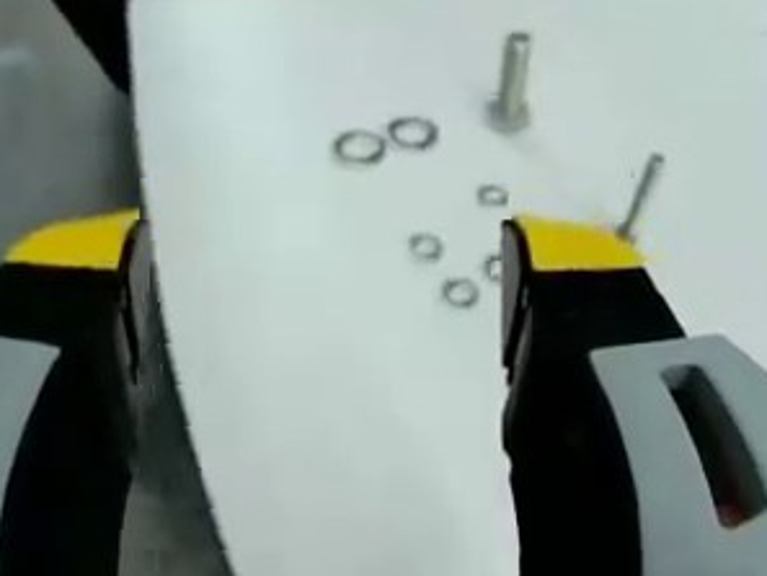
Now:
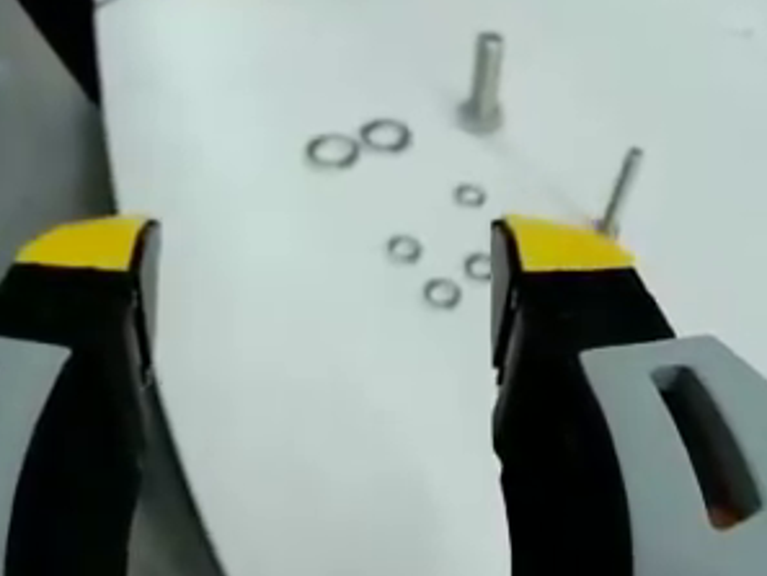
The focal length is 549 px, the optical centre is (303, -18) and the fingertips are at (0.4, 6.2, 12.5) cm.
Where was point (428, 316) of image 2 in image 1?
[446, 315]
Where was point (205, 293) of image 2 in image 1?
[229, 285]
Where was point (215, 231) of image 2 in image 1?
[241, 224]
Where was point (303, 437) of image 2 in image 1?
[320, 431]
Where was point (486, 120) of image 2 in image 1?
[513, 119]
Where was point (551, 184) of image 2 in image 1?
[576, 185]
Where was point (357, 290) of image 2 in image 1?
[378, 288]
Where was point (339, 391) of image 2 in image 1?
[357, 386]
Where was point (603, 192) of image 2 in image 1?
[625, 196]
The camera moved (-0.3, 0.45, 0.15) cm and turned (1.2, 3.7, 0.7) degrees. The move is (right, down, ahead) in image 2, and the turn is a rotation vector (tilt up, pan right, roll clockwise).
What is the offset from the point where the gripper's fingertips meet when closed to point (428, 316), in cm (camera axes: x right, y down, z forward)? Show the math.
Same point in image 1: (446, 315)
Lens distortion: too large to triangulate
Depth by eye: about 21.6 cm
Right of the camera: about 5.8 cm
Down from the camera: about 15.5 cm
Offset = (right, down, depth) - fingertips = (5.8, 15.5, 21.6) - (0.4, 6.2, 12.5) = (5.4, 9.3, 9.1) cm
If I closed now, would that point be between the fingertips? no
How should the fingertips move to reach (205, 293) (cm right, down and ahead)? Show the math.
Same point in image 1: (229, 285)
Lens distortion: too large to triangulate
Depth by eye: about 23.7 cm
Right of the camera: about -4.8 cm
Down from the camera: about 15.4 cm
Offset = (right, down, depth) - fingertips = (-4.8, 15.4, 23.7) - (0.4, 6.2, 12.5) = (-5.2, 9.2, 11.2) cm
If I closed now, would that point be between the fingertips? no
